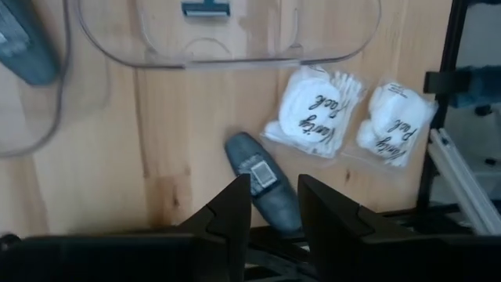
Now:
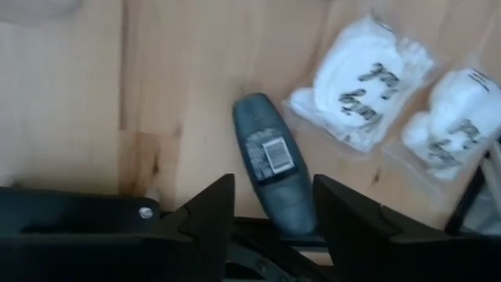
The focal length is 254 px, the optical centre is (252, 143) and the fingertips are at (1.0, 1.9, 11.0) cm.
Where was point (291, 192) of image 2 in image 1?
[279, 198]
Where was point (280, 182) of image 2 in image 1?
[269, 193]
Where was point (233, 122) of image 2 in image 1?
[227, 156]
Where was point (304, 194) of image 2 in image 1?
[289, 198]
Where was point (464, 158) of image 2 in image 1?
[407, 147]
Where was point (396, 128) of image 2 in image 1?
[350, 136]
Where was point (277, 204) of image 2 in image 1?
[271, 210]
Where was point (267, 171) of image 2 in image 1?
[258, 187]
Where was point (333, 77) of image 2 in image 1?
[290, 111]
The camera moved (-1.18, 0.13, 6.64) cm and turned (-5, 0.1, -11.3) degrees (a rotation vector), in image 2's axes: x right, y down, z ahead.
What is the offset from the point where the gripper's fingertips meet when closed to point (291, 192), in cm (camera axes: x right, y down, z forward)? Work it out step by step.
Match in image 1: (279, 198)
Lens distortion: small
Without the rotation = (279, 198) rotated by (5, -0.1, 11.3) degrees = (269, 179)
Shift in x = 269 − 291 = -22 px
Pixels from centre = 269 − 252 = 17 px
Depth = (focal length × move right − pixels from centre × move ahead) / shift = (254 × (-1.18) − 17 × 6.64) / (-22) = (-299.72 − 112.88) / (-22) = -412.6 / (-22) = 18.8 cm
Right of the camera = (x − centre x) × depth / focal length = (291 − 252) × 18.8 / 254 = 2.9 cm
Down from the camera = (y − centre y) × depth / focal length = (192 − 143) × 18.8 / 254 = 3.6 cm
From the fingertips = (right, down, depth) − fingertips = (2.9, 3.6, 18.8) − (1.0, 1.9, 11.0) = (1.9, 1.7, 7.8) cm
Between the fingers? no
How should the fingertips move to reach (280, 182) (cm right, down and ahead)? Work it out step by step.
Match in image 1: (269, 193)
Lens distortion: small
Without the rotation = (269, 193) rotated by (5, -0.1, 11.3) degrees = (261, 173)
Shift in x = 261 − 280 = -19 px
Pixels from centre = 261 − 252 = 9 px
Depth = (focal length × move right − pixels from centre × move ahead) / shift = (254 × (-1.18) − 9 × 6.64) / (-19) = (-299.72 − 59.76) / (-19) = -359.48 / (-19) = 18.9 cm
Right of the camera = (x − centre x) × depth / focal length = (280 − 252) × 18.9 / 254 = 2.1 cm
Down from the camera = (y − centre y) × depth / focal length = (182 − 143) × 18.9 / 254 = 2.9 cm
From the fingertips = (right, down, depth) − fingertips = (2.1, 2.9, 18.9) − (1.0, 1.9, 11.0) = (1.1, 1.0, 7.9) cm
Between the fingers? no
